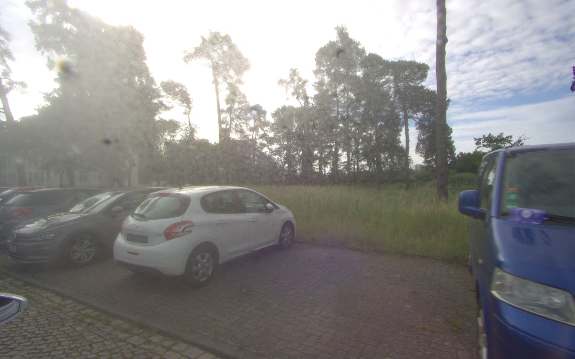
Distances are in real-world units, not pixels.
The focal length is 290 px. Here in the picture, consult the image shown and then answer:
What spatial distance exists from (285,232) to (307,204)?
15.7 feet

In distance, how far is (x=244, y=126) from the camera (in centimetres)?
6141

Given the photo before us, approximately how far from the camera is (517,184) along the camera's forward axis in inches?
120

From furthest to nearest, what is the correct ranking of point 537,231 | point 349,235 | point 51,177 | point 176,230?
point 51,177 > point 349,235 > point 176,230 > point 537,231

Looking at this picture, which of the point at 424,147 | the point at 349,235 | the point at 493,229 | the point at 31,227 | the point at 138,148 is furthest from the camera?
the point at 424,147

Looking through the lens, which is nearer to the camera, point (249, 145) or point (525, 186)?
point (525, 186)

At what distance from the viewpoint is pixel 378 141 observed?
5062cm

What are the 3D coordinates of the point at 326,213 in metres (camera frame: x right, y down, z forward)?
(1.40, 0.98, 10.55)

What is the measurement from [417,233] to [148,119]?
1973 centimetres

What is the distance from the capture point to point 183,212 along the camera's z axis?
4419mm

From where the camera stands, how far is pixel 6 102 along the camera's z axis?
2999 centimetres

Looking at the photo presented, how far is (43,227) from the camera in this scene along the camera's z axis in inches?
210

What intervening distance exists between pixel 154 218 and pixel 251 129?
58.2m

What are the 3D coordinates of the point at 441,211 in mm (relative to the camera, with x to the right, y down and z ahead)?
(4205, 715, 8066)

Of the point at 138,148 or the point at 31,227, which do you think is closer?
the point at 31,227

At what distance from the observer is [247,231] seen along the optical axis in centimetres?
540

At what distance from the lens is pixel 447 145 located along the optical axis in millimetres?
13805

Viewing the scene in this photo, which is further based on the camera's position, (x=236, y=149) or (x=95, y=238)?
(x=236, y=149)

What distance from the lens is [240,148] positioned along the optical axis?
65287mm

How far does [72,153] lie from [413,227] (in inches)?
796

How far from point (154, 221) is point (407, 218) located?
267 inches

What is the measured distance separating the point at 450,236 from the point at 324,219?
12.2 ft

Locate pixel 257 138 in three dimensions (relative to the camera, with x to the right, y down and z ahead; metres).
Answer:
(-6.57, -9.58, 62.56)
